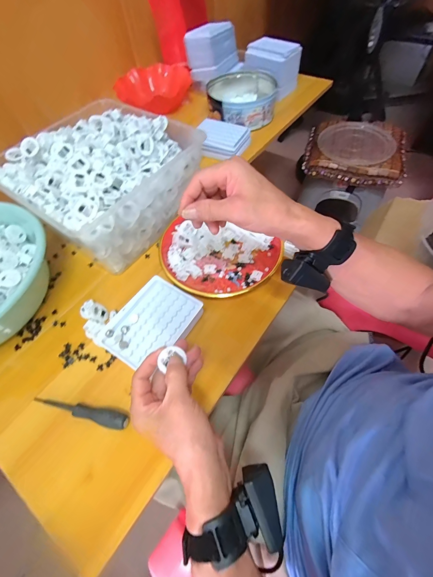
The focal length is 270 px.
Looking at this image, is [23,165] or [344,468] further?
[23,165]

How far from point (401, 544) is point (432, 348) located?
0.949 feet

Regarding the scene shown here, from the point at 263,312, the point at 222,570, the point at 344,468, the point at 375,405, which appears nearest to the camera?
the point at 222,570

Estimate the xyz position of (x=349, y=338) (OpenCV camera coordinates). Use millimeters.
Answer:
(226, 85, 461)

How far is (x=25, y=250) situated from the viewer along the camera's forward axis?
46.5 centimetres

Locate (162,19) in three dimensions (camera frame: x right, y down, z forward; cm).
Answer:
(-14.1, -70.3, 71.2)

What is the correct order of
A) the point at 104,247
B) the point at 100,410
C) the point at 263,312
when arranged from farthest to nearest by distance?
the point at 263,312, the point at 104,247, the point at 100,410

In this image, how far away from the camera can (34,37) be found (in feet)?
2.130

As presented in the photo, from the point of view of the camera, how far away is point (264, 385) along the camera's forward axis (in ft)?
1.447

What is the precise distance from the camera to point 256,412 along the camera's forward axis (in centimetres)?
42.2

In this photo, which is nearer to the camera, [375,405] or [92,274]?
[375,405]

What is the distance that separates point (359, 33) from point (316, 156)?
61.3 centimetres

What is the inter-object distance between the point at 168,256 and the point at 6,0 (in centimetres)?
67.1

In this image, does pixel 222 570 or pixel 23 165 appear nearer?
pixel 222 570

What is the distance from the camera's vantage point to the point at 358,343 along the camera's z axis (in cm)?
45.3

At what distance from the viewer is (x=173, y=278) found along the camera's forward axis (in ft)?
1.508

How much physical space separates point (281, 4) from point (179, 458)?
153.5cm

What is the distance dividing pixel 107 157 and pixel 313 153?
2.218 ft

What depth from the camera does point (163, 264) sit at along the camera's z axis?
47.9 cm

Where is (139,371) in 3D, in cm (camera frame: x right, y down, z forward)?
(-8.7, 9.4, 30.8)

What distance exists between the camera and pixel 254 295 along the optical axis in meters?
0.471

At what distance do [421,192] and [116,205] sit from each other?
1.558m

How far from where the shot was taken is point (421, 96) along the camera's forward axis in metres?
1.374
